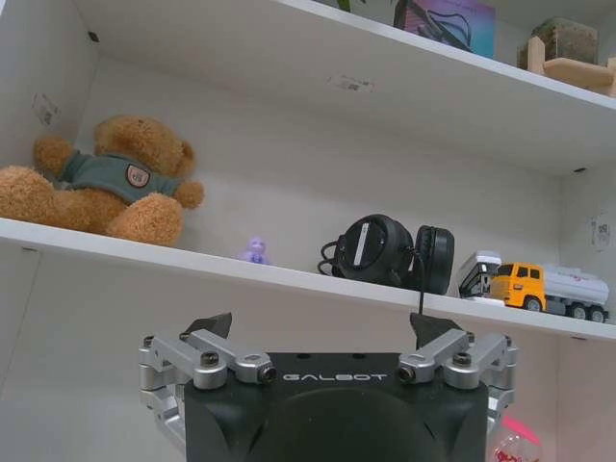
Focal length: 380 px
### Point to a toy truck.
540,287

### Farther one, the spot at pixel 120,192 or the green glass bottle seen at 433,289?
There isn't a green glass bottle in this view.

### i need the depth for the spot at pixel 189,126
65.1 centimetres

